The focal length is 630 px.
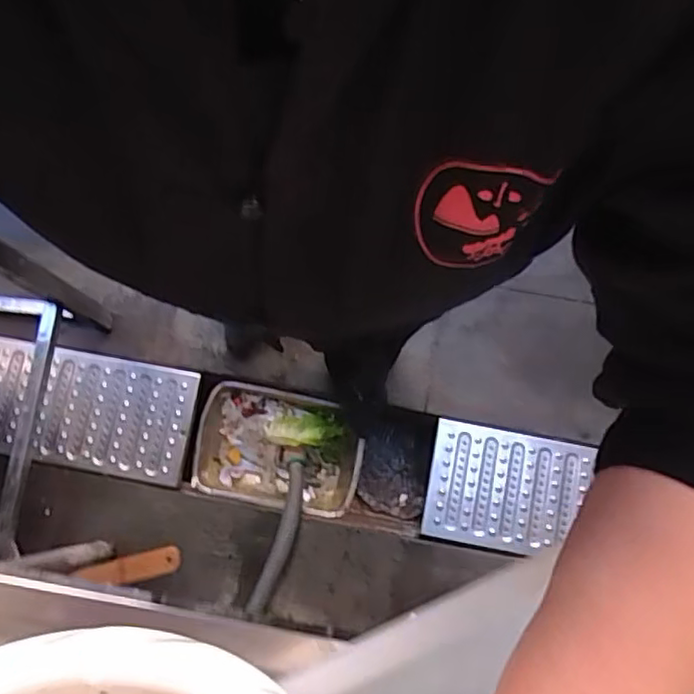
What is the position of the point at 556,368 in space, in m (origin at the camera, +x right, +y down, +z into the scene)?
(0.465, 0.048, 1.400)

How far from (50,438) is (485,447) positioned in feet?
3.002

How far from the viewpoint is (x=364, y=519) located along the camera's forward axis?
51.36 inches

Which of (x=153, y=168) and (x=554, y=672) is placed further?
(x=153, y=168)

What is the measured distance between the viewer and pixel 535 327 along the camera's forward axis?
140.1 centimetres

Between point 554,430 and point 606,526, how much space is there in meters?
1.163

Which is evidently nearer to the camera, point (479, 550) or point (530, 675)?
point (530, 675)

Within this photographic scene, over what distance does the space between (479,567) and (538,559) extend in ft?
0.456

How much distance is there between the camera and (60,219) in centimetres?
29.2

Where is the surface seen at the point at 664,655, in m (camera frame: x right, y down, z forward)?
(0.106, 0.103, 0.211)

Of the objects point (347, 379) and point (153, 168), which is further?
point (347, 379)

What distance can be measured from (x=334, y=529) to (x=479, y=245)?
1124mm

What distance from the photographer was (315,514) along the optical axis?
4.333ft

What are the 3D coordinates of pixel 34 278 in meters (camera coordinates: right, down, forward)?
(-0.528, -0.116, 1.067)

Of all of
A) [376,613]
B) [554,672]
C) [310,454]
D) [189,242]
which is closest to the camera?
[554,672]

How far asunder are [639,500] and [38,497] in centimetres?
131.5

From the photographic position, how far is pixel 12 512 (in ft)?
3.545

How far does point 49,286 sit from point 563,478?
1.067 m

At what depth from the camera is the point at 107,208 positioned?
27.2cm

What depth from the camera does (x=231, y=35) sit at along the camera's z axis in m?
0.196

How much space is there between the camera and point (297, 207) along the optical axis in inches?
10.25

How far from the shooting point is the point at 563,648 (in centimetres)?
21.8

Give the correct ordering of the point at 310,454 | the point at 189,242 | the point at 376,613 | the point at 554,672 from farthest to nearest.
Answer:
1. the point at 310,454
2. the point at 376,613
3. the point at 189,242
4. the point at 554,672
